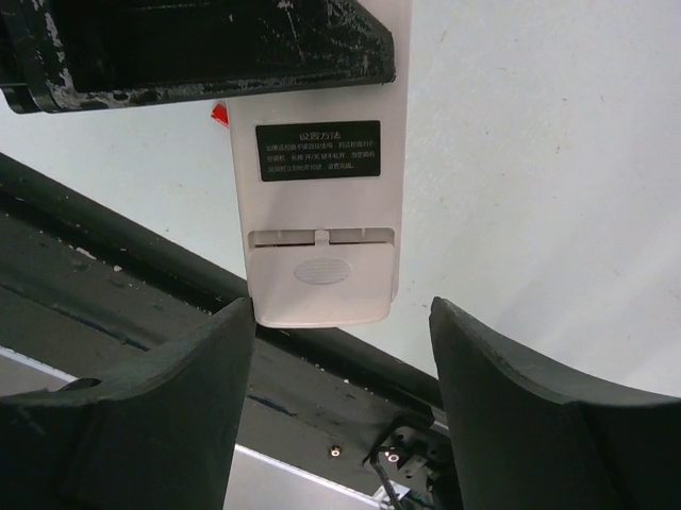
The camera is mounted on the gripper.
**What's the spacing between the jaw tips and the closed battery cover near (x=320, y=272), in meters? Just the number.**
0.016

